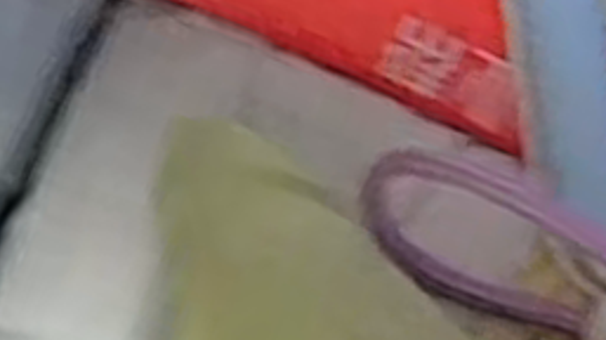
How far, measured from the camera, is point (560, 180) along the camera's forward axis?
1.938 ft

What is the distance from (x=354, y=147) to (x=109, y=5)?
11.9cm

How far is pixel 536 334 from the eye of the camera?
571mm

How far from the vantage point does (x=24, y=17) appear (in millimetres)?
574

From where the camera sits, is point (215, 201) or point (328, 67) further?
point (328, 67)

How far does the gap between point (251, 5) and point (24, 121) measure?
0.098 metres

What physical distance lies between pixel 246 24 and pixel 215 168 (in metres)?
0.117

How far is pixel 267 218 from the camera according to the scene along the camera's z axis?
1.672ft

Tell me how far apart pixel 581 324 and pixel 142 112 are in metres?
0.186

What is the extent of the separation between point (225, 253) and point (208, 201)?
0.81 inches

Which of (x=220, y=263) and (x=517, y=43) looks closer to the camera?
(x=220, y=263)

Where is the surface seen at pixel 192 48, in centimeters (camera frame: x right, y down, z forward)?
(-4.4, -4.8, 61.3)

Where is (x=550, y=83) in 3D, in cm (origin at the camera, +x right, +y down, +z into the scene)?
(9.6, -3.3, 59.7)

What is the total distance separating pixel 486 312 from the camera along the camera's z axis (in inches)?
22.48

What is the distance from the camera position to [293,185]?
526 mm

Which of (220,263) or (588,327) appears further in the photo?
(588,327)

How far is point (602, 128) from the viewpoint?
591 mm

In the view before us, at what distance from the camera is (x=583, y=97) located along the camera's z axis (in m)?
0.593

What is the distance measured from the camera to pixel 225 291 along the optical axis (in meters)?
0.492

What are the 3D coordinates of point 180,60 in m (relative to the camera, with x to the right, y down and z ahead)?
(-0.048, -0.043, 0.611)

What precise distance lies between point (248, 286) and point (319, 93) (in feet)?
0.447
